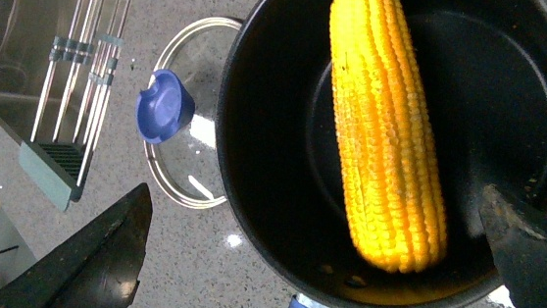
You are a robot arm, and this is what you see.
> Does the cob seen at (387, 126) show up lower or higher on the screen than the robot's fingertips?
Higher.
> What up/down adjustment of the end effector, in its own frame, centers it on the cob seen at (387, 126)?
3.7 centimeters down.
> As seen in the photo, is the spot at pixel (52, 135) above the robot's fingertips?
Yes.
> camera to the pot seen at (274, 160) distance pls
Around 25.0 centimeters.
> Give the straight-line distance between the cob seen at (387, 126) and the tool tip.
Around 10.7 centimeters.
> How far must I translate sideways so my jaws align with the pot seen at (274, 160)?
0.8 centimeters to the left.
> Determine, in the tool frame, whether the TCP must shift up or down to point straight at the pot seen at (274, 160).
Down.
